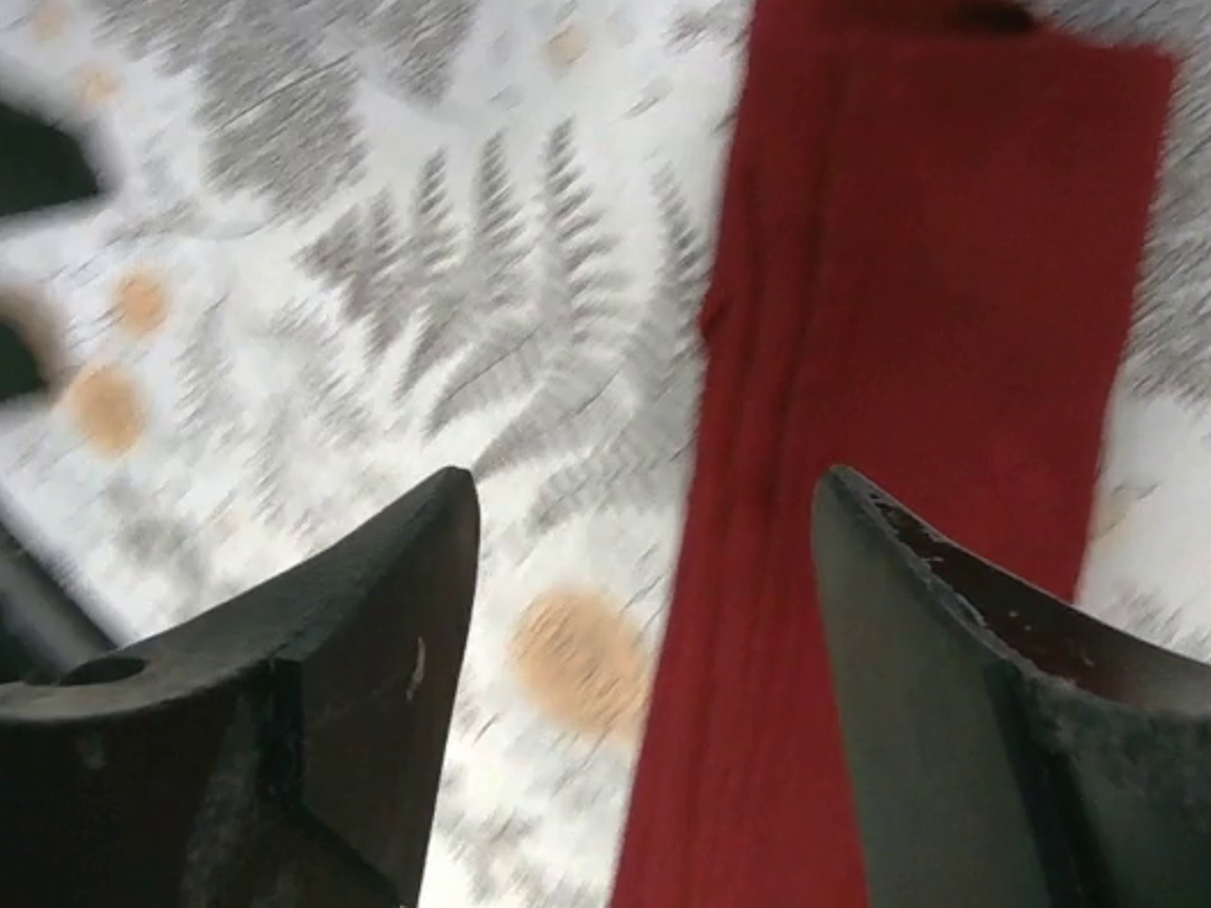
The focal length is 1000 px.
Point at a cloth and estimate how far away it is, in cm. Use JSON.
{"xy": [945, 132], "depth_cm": 19.3}
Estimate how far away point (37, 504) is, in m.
0.33
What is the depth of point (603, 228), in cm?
24.7
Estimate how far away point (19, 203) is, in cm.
14.9
